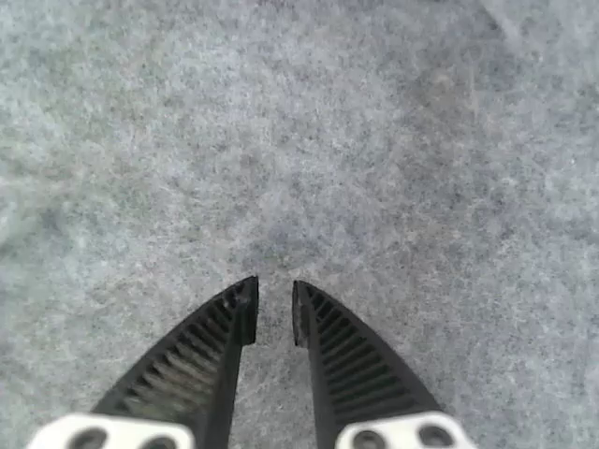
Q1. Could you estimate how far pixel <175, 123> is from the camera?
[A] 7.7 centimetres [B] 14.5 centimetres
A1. B

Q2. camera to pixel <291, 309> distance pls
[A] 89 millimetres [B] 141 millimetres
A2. B

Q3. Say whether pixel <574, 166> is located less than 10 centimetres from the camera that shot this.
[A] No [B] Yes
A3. A

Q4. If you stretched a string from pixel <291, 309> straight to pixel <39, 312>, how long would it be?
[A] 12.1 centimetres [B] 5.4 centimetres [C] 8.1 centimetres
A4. C

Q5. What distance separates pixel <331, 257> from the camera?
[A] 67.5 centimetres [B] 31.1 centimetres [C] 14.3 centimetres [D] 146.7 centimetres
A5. C

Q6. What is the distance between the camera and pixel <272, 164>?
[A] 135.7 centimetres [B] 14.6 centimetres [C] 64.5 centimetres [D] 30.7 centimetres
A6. B

